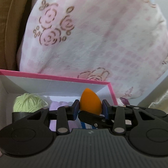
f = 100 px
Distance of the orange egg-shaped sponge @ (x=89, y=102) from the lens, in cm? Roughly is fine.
15 centimeters
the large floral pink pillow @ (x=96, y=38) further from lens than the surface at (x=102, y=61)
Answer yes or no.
no
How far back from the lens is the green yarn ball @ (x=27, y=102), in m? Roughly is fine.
0.17 meters
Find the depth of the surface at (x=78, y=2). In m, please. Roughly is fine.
0.10 meters
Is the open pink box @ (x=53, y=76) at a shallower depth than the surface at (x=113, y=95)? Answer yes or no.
yes
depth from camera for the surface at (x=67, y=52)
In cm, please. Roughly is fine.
17 centimeters
